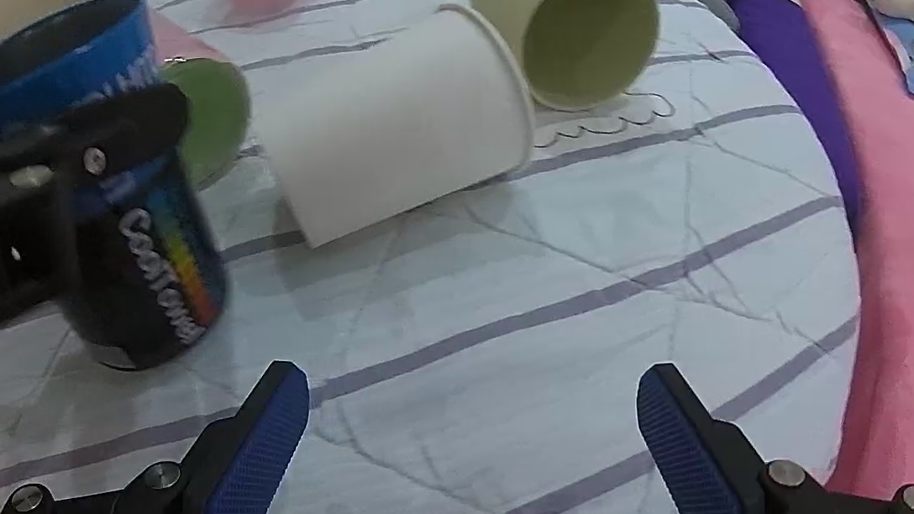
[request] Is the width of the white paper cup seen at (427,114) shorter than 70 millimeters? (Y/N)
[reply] Y
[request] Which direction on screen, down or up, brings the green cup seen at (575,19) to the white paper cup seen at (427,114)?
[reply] down
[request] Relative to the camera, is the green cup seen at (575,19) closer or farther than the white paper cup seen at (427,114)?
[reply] farther
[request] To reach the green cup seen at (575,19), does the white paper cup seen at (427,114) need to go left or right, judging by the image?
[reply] right
